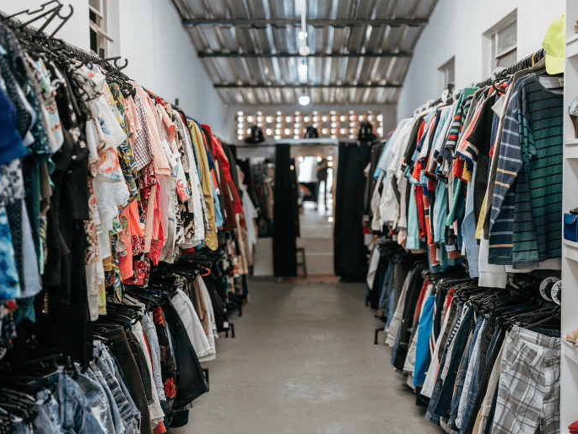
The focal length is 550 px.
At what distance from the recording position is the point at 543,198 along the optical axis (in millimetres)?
2257

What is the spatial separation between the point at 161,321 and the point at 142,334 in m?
0.33

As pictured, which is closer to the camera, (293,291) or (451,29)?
(451,29)

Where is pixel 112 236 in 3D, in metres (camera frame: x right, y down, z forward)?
(-0.72, 0.08, 2.28)

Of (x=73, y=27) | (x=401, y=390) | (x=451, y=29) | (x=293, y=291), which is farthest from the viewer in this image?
(x=293, y=291)

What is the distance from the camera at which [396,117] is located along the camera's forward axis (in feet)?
35.6

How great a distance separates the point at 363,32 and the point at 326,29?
56 centimetres

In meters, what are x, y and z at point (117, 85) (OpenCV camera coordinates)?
(-0.77, -0.59, 2.53)

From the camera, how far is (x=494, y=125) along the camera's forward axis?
2.49 m

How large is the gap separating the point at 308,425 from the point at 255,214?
4.99 meters

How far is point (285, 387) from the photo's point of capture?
13.5 feet

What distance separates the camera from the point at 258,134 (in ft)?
33.4

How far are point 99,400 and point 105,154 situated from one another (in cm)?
91

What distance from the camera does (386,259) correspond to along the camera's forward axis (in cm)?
574

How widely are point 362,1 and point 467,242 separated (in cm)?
509

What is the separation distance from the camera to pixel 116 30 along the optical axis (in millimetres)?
4653

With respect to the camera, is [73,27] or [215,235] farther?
[215,235]

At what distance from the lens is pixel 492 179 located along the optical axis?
2314mm

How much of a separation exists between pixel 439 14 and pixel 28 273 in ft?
20.1

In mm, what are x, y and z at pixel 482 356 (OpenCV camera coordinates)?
(937, 677, 2616)

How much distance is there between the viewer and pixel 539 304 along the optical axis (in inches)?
104

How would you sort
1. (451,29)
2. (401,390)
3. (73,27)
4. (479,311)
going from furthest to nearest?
(451,29)
(401,390)
(73,27)
(479,311)

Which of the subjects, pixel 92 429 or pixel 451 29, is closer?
pixel 92 429
